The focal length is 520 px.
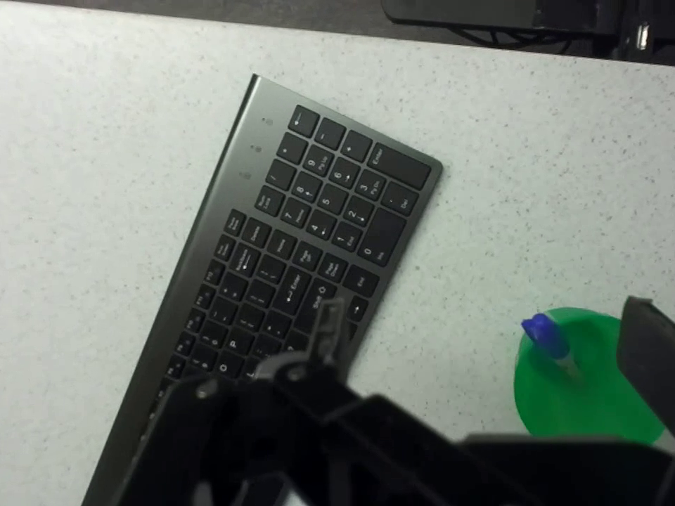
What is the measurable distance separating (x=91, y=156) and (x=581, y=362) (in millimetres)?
362

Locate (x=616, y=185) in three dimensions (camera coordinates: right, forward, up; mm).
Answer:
(176, 312, 43)

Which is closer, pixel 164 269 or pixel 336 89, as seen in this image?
pixel 336 89

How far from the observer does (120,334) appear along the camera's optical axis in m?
0.410

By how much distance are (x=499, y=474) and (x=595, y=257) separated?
285 millimetres

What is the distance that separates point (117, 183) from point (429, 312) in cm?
24.6

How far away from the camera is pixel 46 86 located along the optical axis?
400 millimetres

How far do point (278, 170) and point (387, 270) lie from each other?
0.323 ft

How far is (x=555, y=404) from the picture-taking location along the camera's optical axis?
0.265m

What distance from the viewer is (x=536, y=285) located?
0.331 metres

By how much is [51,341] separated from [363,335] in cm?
25.0

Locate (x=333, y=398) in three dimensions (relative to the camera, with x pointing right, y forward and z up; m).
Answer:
(-0.001, 0.105, -0.029)

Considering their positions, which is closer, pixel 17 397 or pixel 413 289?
pixel 413 289

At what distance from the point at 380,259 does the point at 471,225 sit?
0.214 feet

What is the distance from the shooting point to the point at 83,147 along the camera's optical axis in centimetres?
39.9

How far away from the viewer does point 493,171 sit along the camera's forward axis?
1.081 feet

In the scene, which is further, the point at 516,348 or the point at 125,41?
the point at 125,41

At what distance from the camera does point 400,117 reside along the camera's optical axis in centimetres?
34.0

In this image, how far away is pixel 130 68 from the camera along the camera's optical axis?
1.253 ft

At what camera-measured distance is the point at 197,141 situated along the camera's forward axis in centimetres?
37.7

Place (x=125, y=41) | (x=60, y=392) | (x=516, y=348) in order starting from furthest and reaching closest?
(x=60, y=392) → (x=125, y=41) → (x=516, y=348)

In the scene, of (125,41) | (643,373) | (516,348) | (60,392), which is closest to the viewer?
(643,373)

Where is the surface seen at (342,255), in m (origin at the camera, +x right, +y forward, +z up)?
(0.004, 0.350, -0.002)
